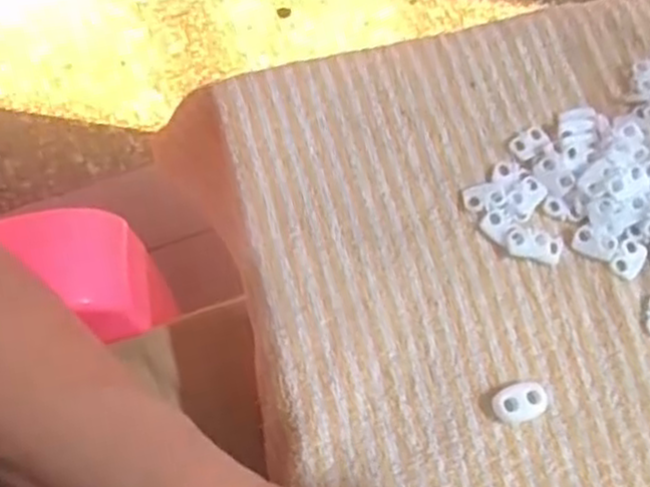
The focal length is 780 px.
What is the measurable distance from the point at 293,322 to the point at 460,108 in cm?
13.2

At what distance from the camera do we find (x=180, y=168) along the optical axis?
34.28 inches

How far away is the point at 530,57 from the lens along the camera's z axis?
1.261 ft

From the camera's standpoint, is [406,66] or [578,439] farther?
[406,66]

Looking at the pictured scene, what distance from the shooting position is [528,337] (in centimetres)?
33.9

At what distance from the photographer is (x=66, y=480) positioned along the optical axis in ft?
0.821

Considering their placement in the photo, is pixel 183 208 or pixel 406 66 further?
pixel 183 208

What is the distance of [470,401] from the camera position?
328 millimetres

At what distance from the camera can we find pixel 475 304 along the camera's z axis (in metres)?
0.342

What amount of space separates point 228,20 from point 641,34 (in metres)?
0.669

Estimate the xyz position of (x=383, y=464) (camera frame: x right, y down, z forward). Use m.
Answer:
(0.024, 0.089, 0.317)

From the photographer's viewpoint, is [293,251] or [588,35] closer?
[293,251]

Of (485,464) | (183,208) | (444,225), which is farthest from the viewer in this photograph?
(183,208)

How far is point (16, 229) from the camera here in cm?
34.1

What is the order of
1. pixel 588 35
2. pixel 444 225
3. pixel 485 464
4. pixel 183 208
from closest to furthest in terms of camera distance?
pixel 485 464
pixel 444 225
pixel 588 35
pixel 183 208

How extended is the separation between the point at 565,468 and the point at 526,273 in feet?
0.272

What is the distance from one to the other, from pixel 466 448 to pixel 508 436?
0.018 metres

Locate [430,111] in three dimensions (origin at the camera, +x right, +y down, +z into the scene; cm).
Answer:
(5.0, -6.3, 37.2)

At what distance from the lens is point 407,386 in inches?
12.90

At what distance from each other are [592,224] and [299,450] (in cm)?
16.2

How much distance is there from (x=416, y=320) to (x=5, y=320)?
0.547 feet

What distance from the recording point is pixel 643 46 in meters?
0.392

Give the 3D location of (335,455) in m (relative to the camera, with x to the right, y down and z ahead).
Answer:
(0.004, 0.086, 0.317)
